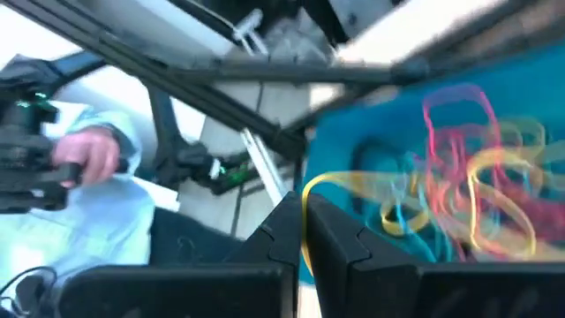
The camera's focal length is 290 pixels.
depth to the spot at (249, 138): 0.408 metres
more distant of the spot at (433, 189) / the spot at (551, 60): the spot at (433, 189)
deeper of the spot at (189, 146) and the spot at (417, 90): the spot at (189, 146)
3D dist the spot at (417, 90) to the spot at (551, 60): 0.087 metres
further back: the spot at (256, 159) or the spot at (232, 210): the spot at (232, 210)
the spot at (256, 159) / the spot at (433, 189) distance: 0.233 metres
